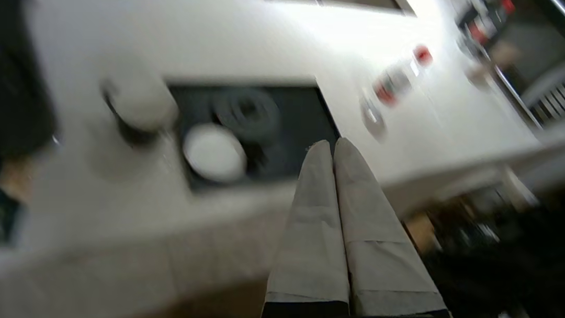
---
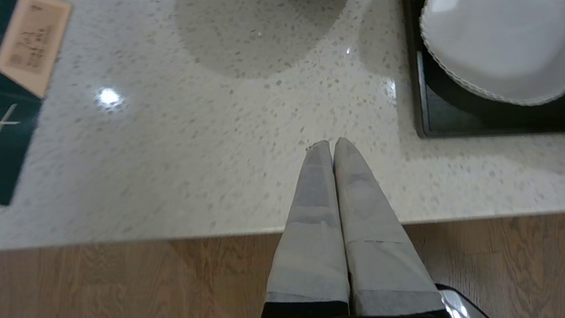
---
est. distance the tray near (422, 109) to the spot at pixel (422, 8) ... 7.2 centimeters
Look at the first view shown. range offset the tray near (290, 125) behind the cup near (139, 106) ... 23.1 centimeters
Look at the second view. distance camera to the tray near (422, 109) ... 21.5 centimeters
